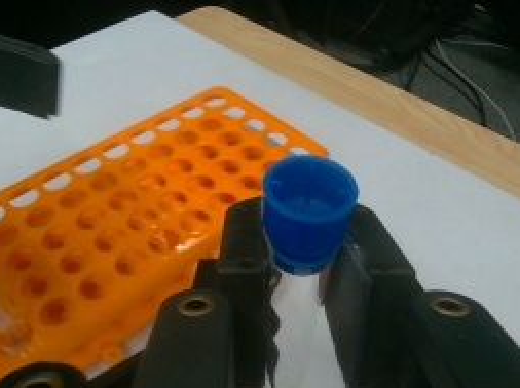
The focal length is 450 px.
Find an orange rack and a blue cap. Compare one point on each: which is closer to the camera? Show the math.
Orange rack: pixel (93, 235), depth: about 26.0 cm
Blue cap: pixel (323, 198), depth: about 7.8 cm
Depths: 7.8 < 26.0
Answer: blue cap
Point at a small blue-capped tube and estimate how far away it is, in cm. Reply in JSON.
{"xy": [303, 175], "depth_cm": 7.8}
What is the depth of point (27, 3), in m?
0.970
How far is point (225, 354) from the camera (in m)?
0.060
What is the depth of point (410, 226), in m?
0.326
